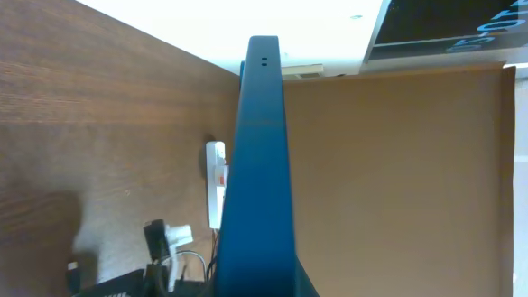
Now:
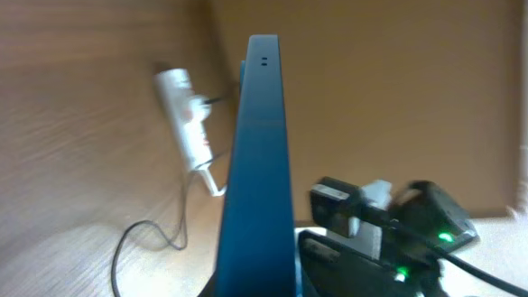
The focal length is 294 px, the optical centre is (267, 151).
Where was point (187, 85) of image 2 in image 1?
[223, 156]
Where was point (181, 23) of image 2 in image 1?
[229, 106]
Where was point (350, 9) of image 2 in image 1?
[365, 120]
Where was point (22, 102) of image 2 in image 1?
[122, 150]
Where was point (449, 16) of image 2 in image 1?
[447, 142]
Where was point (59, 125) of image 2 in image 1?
[137, 170]
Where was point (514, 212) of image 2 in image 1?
out of view
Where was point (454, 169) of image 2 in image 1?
[444, 278]
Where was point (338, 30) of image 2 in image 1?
[353, 134]
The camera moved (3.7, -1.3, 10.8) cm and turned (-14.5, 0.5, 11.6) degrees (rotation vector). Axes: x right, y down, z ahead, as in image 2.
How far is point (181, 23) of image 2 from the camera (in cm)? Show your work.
Match in image 1: (229, 106)
Lens distortion: small
With the camera's turn undone = (229, 106) rotated by (14.5, -0.5, -11.6) degrees = (207, 35)
Parallax in x = 207 − 181 = 26 px
Pixels from centre = 207 − 267 = -60 px
Depth = (focal length × move right − pixels from centre × move ahead) / parallax = (294 × 3.7 − (-60) × 10.8) / 26 = (1087.8 − (-648)) / 26 = 1735.8 / 26 = 66.8 cm
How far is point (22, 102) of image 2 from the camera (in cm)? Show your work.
Match in image 1: (122, 150)
Lens distortion: small
With the camera's turn undone = (122, 150) rotated by (14.5, -0.5, -11.6) degrees = (111, 105)
Parallax in x = 111 − 22 = 89 px
Pixels from centre = 111 − 267 = -156 px
Depth = (focal length × move right − pixels from centre × move ahead) / parallax = (294 × 3.7 − (-156) × 10.8) / 89 = (1087.8 − (-1684.8)) / 89 = 2772.6 / 89 = 31.2 cm
